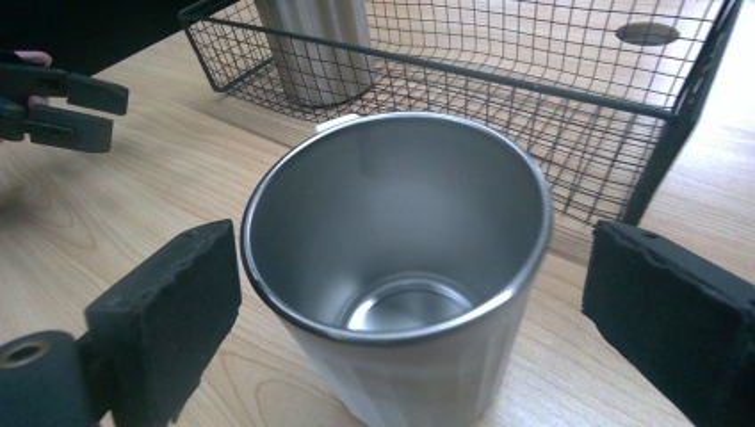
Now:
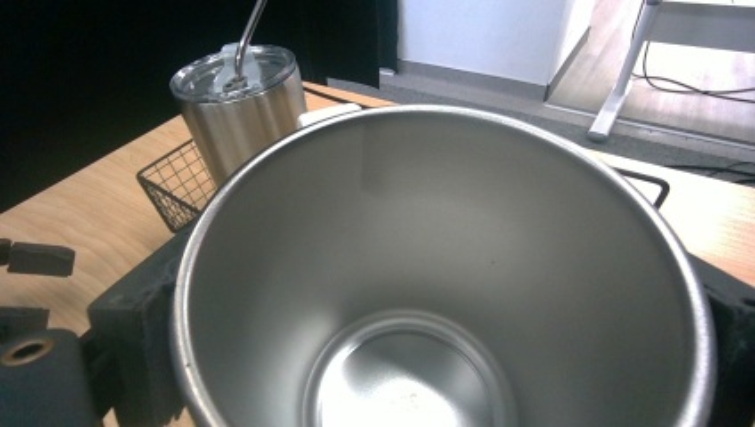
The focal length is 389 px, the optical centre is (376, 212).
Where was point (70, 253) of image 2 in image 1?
[121, 90]
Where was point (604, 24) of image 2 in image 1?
out of view
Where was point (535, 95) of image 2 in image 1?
hidden
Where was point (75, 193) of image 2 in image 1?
[118, 76]
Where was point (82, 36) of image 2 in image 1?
out of view
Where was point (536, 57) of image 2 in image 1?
out of view
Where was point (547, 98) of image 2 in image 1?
hidden
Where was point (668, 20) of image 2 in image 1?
out of view
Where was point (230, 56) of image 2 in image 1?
out of view
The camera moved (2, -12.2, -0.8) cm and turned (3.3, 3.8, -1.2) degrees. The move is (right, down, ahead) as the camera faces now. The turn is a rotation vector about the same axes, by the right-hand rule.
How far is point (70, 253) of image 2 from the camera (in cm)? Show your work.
Same point in image 1: (121, 90)
Lens distortion: small
With the camera's turn undone = (121, 90) rotated by (-3.3, -3.8, 1.2) degrees = (90, 103)
Disparity in y = 103 − 253 = -150 px
Pixels from centre = 103 − 212 = -109 px
Depth = (focal length × move down − pixels from centre × move ahead) ÷ disparity = (389 × (-12.2) − (-109) × (-0.8)) ÷ (-150) = (-4745.8 − 87.2) ÷ (-150) = -4833 ÷ (-150) = 32.2 cm
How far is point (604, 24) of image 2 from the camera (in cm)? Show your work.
Same point in image 1: out of view, so can't triangulate
Estimated depth ≈ 237.8 cm
